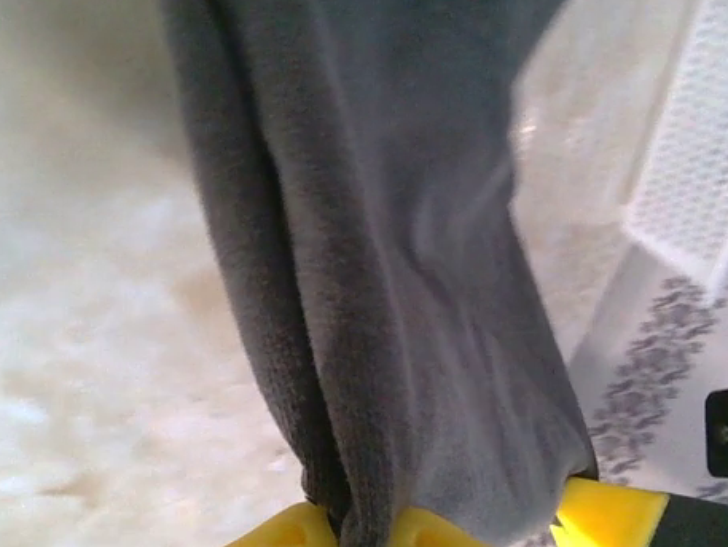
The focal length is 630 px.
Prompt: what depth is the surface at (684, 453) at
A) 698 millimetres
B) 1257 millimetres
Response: A) 698 millimetres

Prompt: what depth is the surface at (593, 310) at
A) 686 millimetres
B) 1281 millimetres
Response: A) 686 millimetres

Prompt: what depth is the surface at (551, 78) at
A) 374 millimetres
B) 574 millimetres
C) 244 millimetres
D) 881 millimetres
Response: A) 374 millimetres

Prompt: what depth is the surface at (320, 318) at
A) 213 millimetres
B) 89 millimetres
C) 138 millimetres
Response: B) 89 millimetres

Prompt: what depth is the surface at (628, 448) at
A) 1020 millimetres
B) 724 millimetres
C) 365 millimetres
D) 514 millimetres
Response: B) 724 millimetres

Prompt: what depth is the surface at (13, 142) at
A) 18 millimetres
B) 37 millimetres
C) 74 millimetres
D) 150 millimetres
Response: D) 150 millimetres

